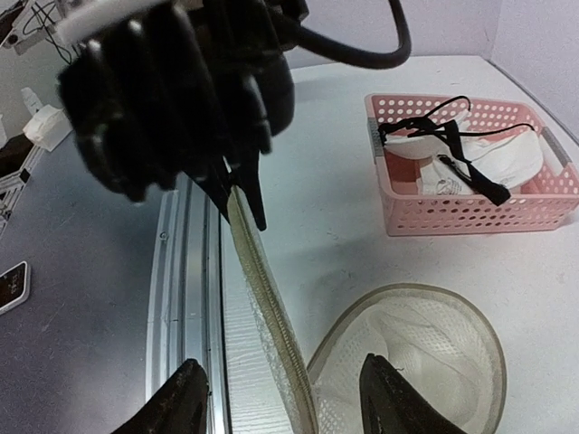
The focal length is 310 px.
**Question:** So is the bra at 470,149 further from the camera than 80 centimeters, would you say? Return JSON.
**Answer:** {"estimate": false}

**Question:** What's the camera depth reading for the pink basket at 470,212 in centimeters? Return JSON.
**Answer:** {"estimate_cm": 31.2}

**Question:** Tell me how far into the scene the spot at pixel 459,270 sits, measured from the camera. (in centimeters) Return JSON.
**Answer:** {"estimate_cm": 32.4}

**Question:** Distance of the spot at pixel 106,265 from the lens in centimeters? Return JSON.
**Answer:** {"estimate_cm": 38.5}

